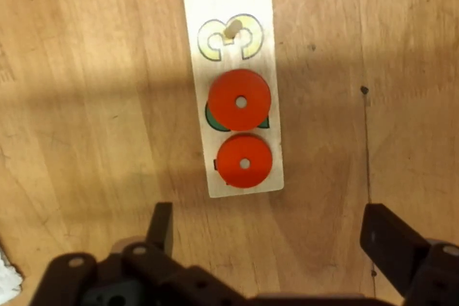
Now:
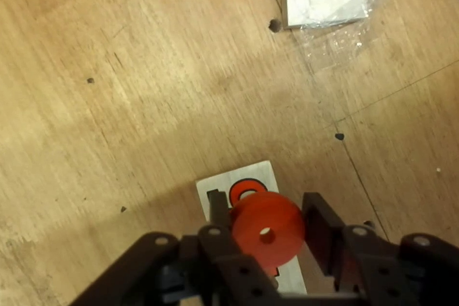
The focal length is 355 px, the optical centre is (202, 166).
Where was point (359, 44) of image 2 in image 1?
out of view
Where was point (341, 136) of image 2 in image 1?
out of view
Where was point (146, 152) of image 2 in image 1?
out of view
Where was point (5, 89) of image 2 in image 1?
out of view
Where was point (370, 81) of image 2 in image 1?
out of view
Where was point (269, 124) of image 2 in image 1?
out of view
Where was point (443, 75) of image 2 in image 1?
out of view
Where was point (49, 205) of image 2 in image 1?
out of view
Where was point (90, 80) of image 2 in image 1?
out of view
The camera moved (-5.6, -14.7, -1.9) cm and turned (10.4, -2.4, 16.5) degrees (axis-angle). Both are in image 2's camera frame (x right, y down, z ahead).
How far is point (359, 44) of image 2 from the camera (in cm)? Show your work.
In image 1: out of view, so can't triangulate
Depth ~ 24.7 cm
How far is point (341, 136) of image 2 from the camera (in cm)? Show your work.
In image 1: out of view, so can't triangulate
Depth ~ 25.2 cm
